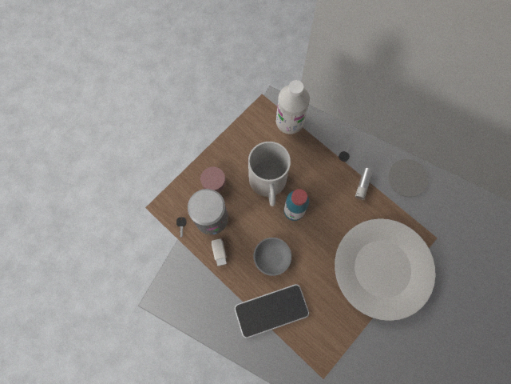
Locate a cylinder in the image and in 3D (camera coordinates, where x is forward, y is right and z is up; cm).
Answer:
(213, 179), at (91.9, -9.3, 2.7)

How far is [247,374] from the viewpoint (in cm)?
143.0

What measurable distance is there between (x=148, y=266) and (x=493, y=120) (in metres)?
1.217

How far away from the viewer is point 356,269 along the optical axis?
2.910 feet

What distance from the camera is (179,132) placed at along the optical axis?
1.683 m

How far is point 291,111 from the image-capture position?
0.875 m

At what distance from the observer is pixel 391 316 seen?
84.8 centimetres

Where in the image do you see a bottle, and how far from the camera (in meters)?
(292, 107), 0.868 meters

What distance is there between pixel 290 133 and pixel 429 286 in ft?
1.472

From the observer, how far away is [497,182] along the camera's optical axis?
1425 mm

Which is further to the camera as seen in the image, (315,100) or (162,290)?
(315,100)

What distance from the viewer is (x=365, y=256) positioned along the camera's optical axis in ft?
2.935

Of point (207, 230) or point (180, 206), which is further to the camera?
point (180, 206)

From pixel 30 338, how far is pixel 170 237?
1.937ft

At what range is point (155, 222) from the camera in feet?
5.181

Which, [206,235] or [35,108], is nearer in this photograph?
[206,235]

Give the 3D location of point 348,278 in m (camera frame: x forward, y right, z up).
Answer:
(0.875, 0.195, -0.180)

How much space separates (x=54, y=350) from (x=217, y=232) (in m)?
0.952

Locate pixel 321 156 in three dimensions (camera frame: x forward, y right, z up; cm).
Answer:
(96.3, 15.2, 8.2)
